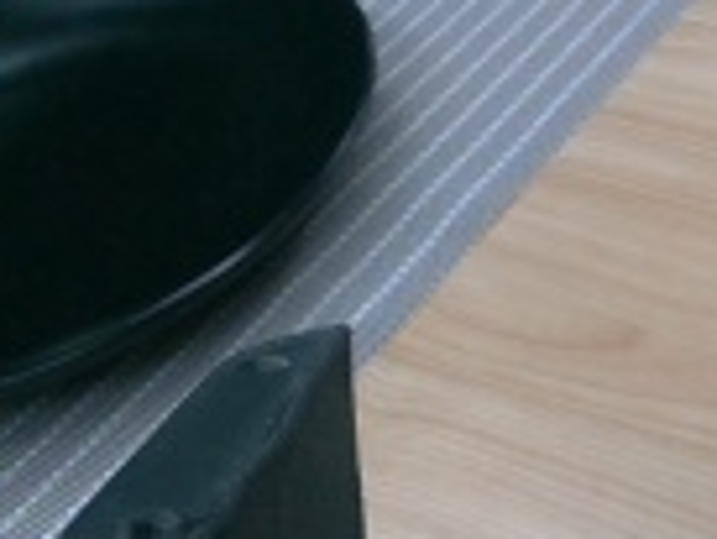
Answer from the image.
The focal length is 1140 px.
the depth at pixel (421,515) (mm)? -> 250
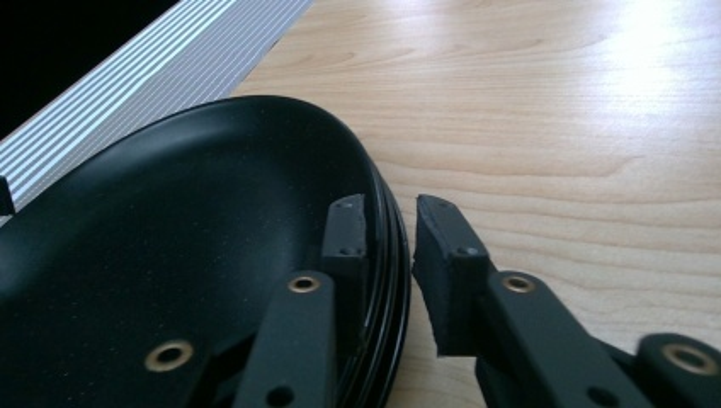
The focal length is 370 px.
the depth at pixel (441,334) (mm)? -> 80
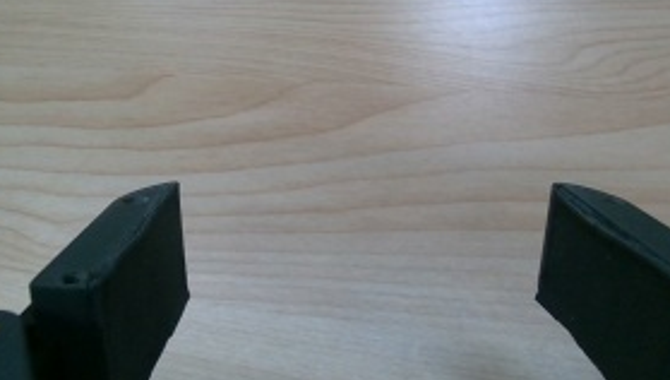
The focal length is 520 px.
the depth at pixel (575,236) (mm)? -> 89
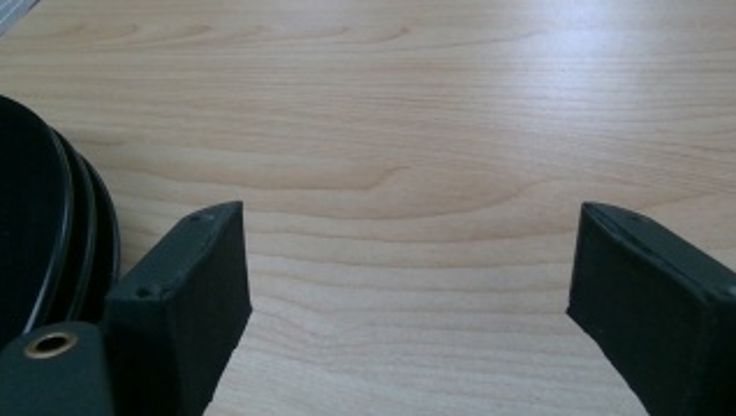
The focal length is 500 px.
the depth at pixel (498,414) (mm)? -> 142
